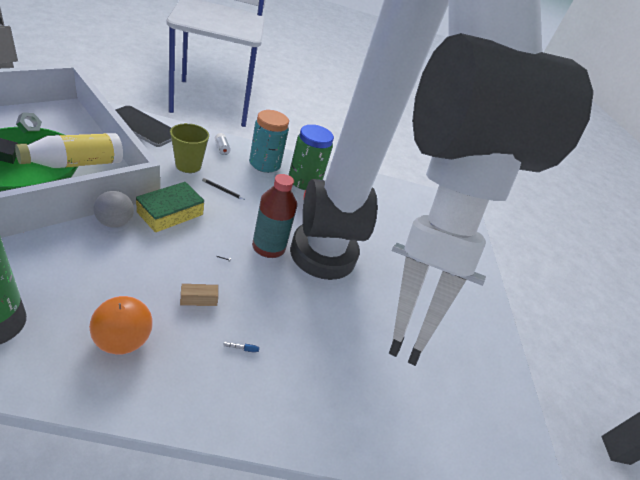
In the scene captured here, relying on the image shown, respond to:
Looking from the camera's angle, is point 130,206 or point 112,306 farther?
point 130,206

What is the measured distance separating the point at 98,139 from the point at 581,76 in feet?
2.301

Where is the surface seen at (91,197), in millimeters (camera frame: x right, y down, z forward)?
(-381, -71, 728)

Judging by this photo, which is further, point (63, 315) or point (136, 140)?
point (136, 140)

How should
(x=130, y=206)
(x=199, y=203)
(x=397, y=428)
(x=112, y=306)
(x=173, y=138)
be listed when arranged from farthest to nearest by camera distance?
1. (x=173, y=138)
2. (x=199, y=203)
3. (x=130, y=206)
4. (x=397, y=428)
5. (x=112, y=306)

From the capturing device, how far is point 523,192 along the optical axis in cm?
259.8

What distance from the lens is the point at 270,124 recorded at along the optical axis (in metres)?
0.885

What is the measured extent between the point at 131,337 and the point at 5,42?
201.8 centimetres

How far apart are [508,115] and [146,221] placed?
626 millimetres

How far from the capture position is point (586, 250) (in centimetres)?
230.0

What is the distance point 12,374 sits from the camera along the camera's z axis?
53.2cm

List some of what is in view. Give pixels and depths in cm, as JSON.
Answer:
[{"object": "nut", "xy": [24, 126], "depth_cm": 76.3}, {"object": "bottle", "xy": [72, 150], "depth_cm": 70.6}, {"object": "jar", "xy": [269, 141], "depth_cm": 90.6}]

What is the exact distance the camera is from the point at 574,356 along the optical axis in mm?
1715

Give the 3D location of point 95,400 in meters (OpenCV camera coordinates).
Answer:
(-0.274, 0.196, 0.534)

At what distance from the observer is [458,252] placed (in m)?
0.389

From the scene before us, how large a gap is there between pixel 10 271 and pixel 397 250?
0.459 meters

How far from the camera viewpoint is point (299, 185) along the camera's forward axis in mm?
940

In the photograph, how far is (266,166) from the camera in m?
0.947
